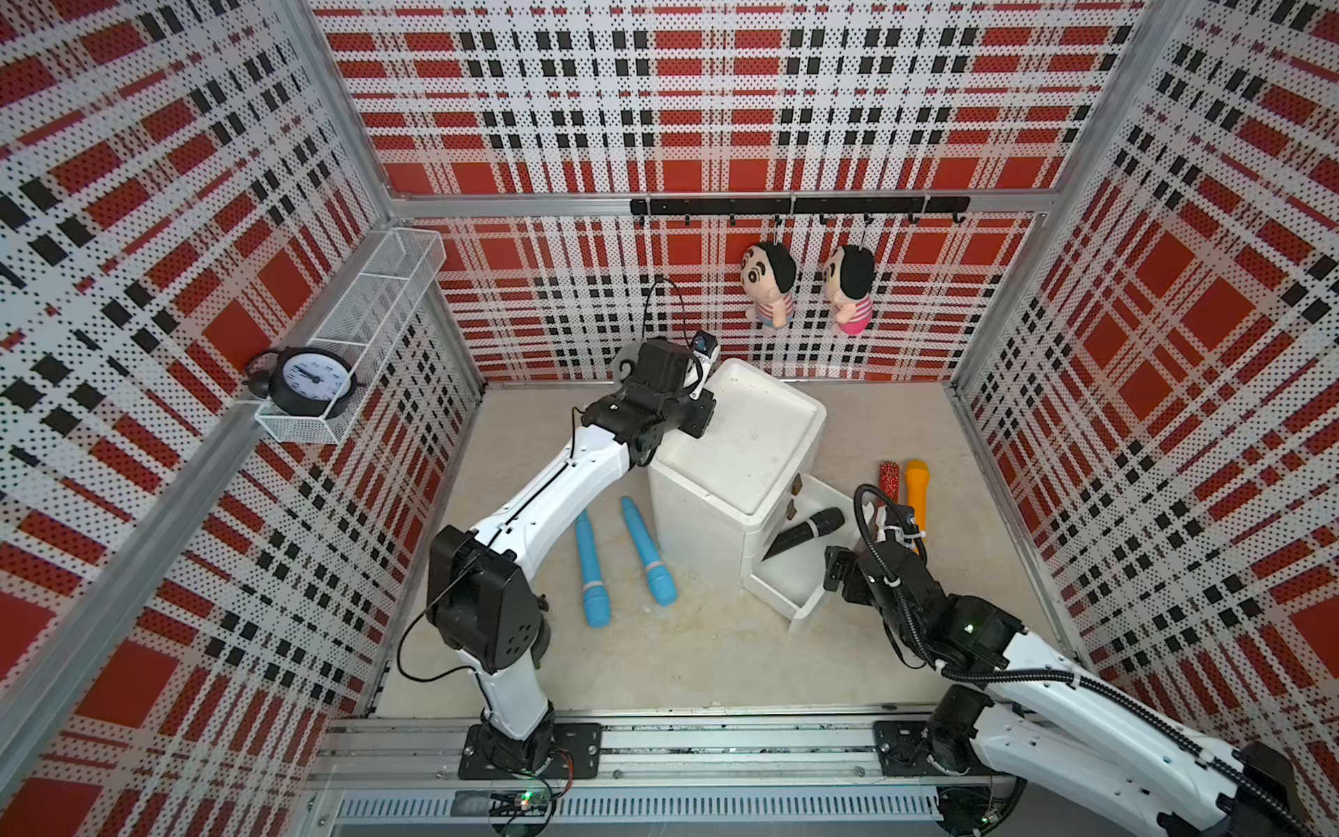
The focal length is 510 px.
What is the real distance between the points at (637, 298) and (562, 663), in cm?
72.7
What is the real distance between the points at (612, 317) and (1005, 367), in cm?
87.4
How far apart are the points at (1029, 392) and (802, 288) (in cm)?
50.5
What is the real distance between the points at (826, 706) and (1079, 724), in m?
0.389
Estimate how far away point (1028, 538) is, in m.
1.030
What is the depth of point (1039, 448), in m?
1.008
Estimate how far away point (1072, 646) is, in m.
0.887
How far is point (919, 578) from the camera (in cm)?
58.1
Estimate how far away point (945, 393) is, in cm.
122.5
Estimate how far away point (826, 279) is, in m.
0.978
